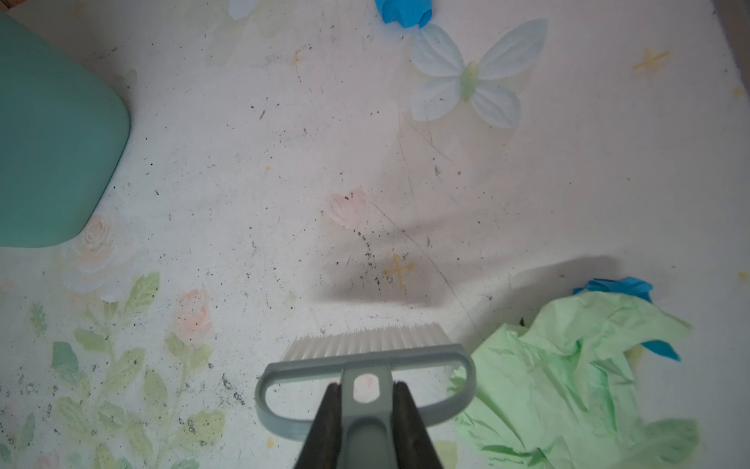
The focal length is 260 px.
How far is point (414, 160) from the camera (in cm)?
21.7
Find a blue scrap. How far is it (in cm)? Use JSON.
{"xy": [631, 285], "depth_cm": 16.3}
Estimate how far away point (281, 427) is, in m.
0.097
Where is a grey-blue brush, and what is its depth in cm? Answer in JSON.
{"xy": [347, 355], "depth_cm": 10.1}
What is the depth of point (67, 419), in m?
0.268
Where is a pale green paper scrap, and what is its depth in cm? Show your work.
Location: (553, 412)
Endpoints: (479, 346), (638, 410)
Size in the image = sqrt((638 - 479)^2 + (410 - 346)^2) = 171 px
Actual size: about 11.4 cm
Distance from the camera = focal length * actual size / size in the image = 260 * 11.4 / 171 = 17.3 cm
